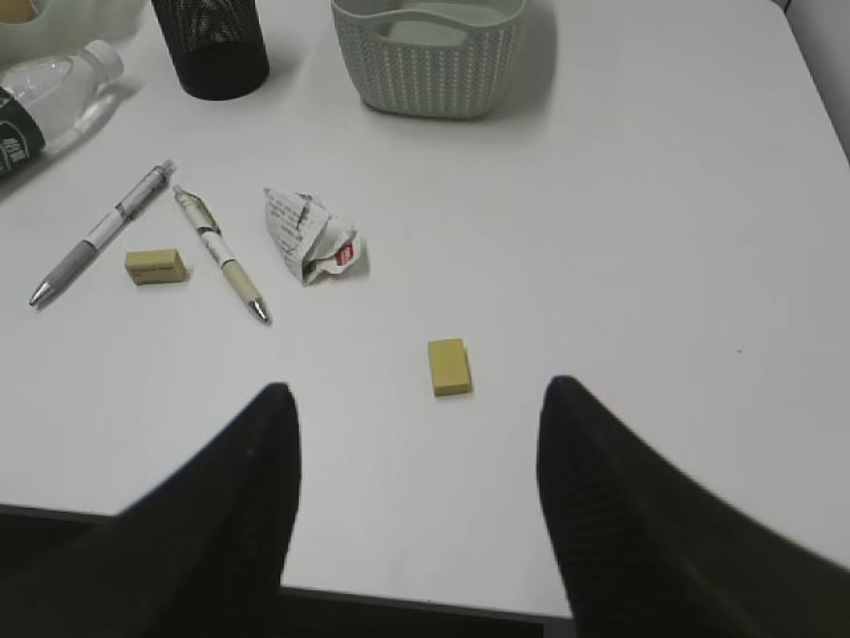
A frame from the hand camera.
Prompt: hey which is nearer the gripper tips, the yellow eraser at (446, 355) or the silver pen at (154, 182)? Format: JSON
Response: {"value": "yellow eraser"}

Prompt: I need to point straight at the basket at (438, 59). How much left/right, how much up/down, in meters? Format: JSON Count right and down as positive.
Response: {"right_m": 0.021, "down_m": -0.032}

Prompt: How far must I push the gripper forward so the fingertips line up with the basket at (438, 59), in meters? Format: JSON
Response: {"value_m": 0.405}

